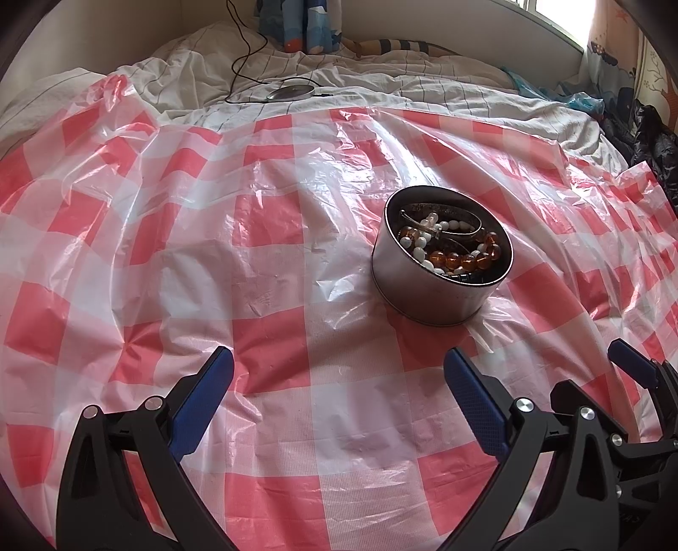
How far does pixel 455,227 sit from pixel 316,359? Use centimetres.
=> 13.9 cm.
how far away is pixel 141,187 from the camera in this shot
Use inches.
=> 9.0 in.
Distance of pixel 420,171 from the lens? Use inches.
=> 10.7 in.
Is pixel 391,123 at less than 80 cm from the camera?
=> Yep.
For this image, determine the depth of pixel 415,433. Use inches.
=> 5.0 in.
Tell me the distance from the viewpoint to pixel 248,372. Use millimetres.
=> 155 mm.
